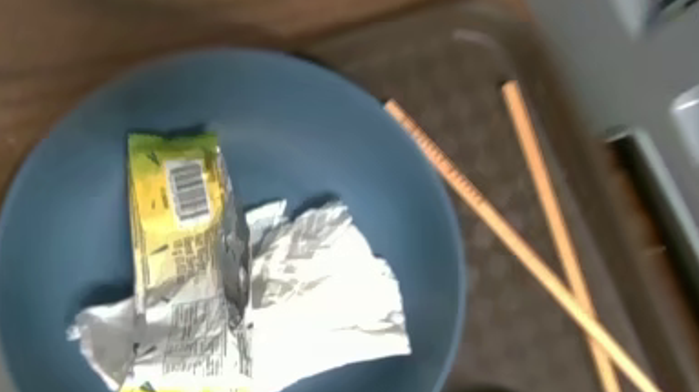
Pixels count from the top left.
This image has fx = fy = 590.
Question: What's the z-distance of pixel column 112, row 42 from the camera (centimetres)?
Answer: 31.0 centimeters.

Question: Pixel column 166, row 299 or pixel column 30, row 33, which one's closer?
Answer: Pixel column 166, row 299.

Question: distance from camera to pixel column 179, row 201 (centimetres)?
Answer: 26.7 centimeters.

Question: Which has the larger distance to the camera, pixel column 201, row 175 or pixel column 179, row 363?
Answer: Pixel column 201, row 175.

